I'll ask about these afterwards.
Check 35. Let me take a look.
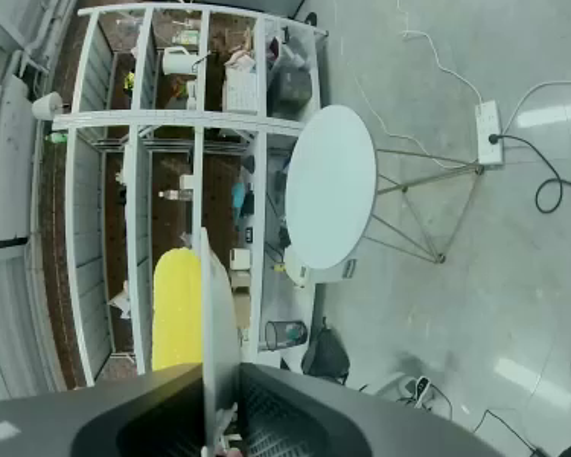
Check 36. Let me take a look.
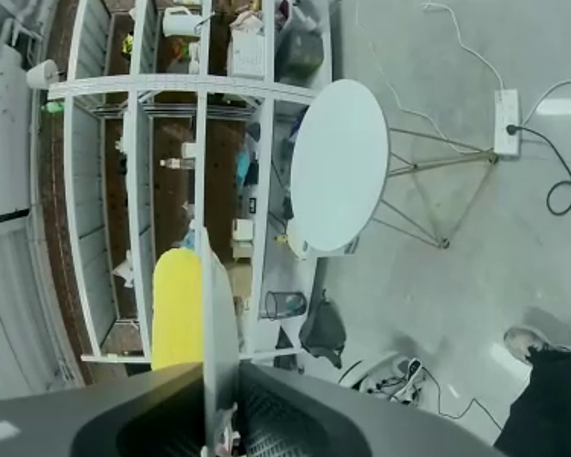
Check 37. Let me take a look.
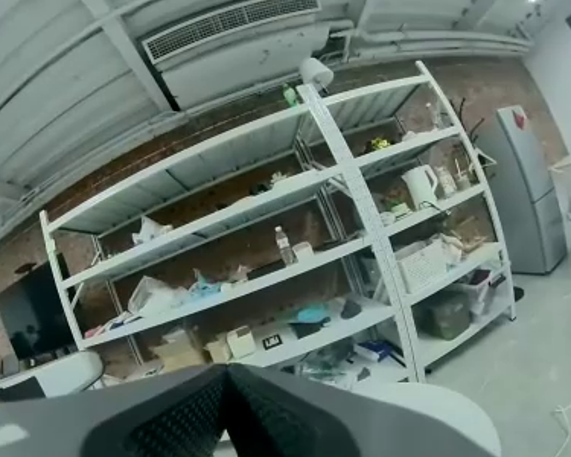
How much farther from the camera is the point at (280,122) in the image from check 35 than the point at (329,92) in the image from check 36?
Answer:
0.88 m
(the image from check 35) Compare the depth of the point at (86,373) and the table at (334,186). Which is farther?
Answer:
the point at (86,373)
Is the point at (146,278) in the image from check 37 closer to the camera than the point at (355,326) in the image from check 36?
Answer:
yes
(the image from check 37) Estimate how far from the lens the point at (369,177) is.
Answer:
1.97 m
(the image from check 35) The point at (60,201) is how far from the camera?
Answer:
1.45 m
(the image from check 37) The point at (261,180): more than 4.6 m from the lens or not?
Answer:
no
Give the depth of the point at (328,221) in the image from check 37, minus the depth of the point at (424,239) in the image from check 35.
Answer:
0.80 m
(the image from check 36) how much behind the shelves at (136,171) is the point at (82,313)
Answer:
0.49 m
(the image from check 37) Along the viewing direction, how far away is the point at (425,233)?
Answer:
1.94 m
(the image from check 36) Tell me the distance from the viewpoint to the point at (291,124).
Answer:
2.00 m
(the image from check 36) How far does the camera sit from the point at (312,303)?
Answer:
1.86 m
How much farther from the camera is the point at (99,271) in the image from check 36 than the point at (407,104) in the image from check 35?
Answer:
0.34 m
